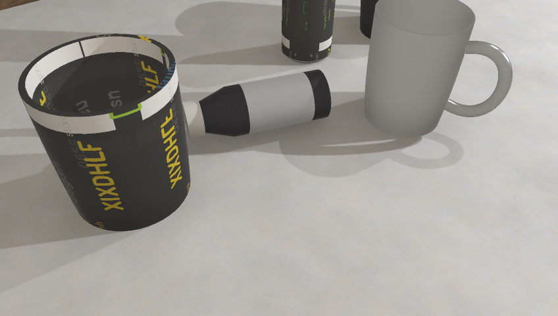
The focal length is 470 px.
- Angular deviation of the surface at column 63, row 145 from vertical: 1°
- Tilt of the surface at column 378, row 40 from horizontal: 90°
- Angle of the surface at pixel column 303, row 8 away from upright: 0°
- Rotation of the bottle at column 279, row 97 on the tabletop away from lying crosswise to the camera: 19°
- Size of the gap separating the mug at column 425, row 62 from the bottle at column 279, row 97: 34 mm
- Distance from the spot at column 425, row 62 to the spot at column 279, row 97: 116 mm
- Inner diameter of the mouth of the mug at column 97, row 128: 85 mm
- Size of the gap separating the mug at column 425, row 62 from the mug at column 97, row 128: 158 mm
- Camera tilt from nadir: 47°
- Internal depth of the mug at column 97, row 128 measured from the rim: 95 mm
